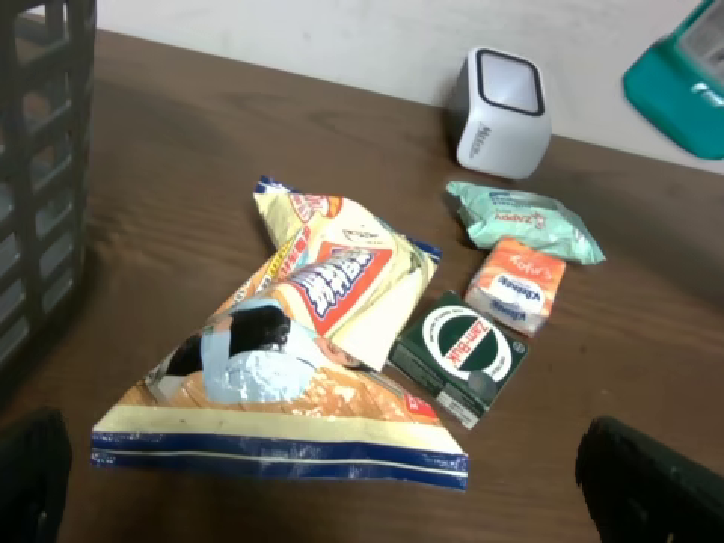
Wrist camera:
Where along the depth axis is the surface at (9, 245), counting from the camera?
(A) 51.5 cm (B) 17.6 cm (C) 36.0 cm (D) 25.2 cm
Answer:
B
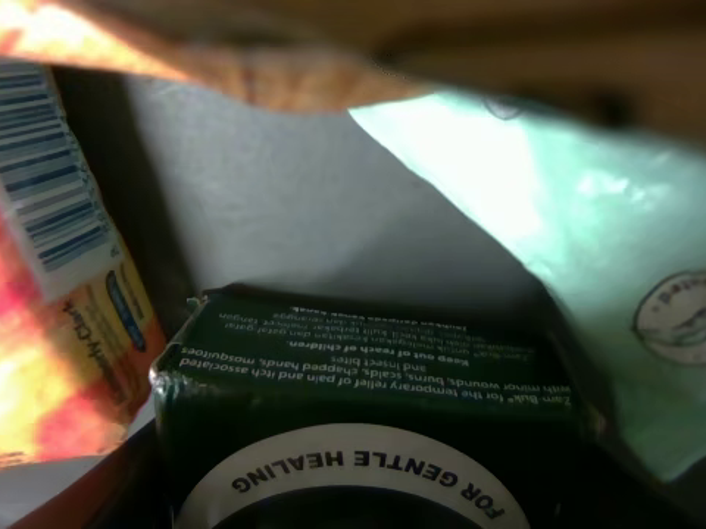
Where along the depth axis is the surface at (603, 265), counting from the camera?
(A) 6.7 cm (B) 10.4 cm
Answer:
A
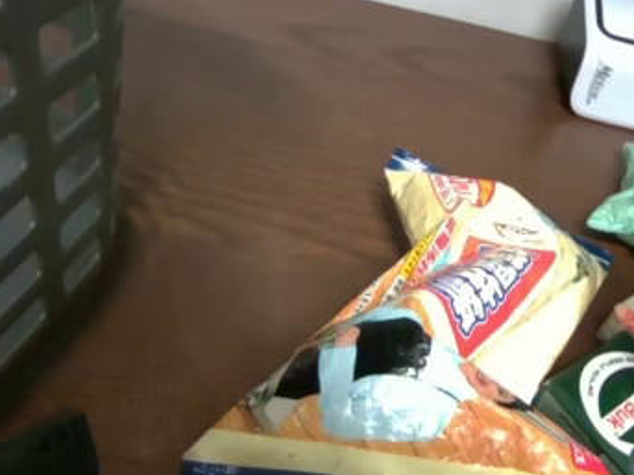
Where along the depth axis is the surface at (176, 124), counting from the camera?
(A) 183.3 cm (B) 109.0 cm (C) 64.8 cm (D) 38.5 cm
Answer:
D
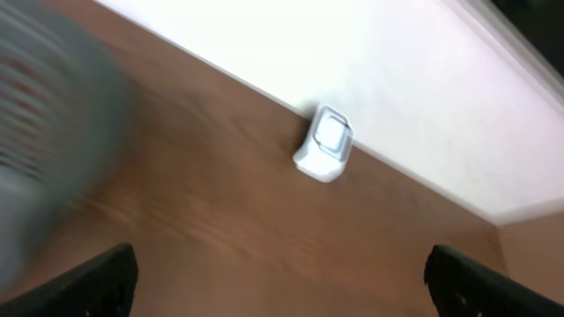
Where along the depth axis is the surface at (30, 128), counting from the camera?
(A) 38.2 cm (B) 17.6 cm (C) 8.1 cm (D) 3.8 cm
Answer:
A
